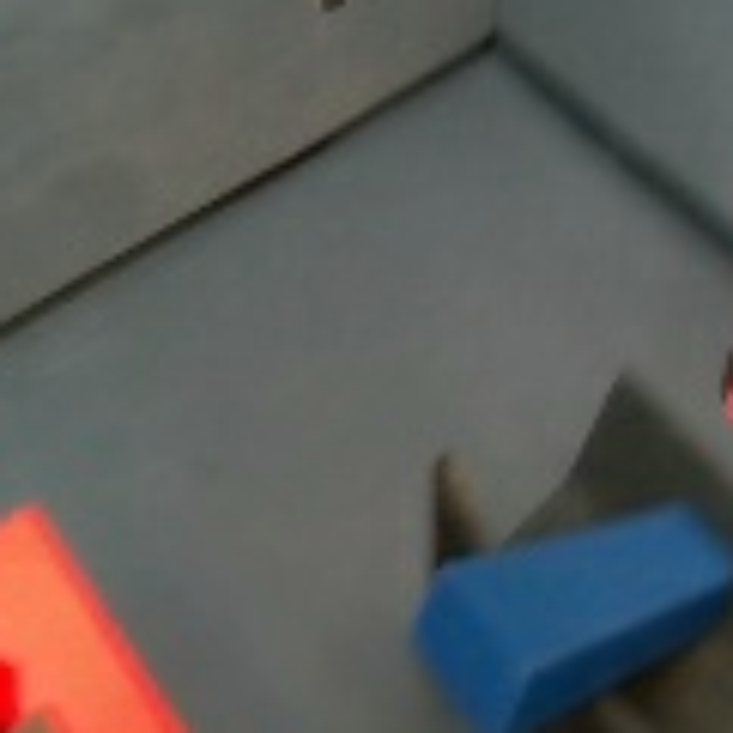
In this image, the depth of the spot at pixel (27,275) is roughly 44.8 cm.
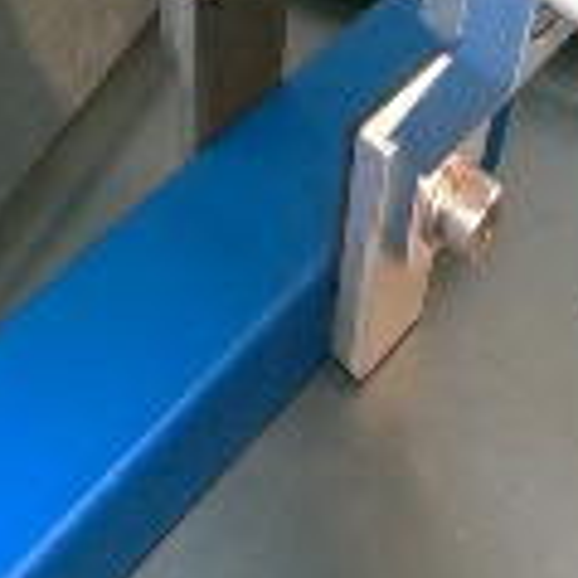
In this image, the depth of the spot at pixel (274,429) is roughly 13.7 cm.
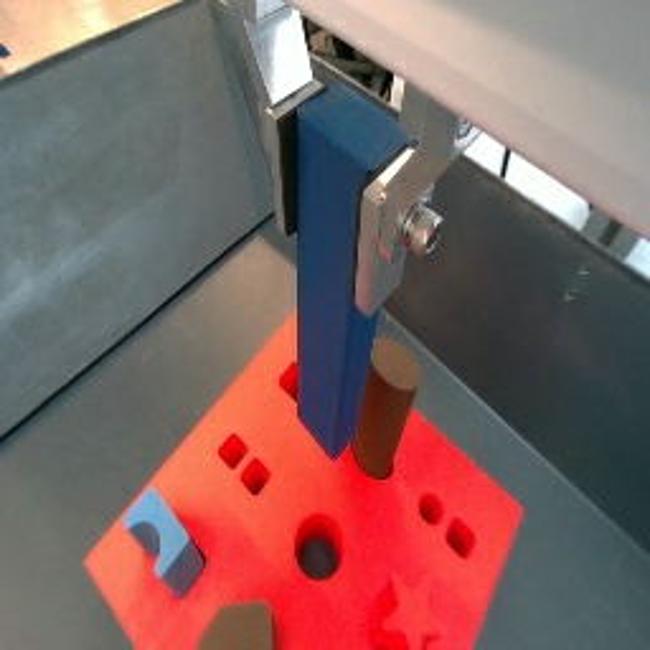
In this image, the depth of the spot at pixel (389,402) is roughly 24.3 cm.
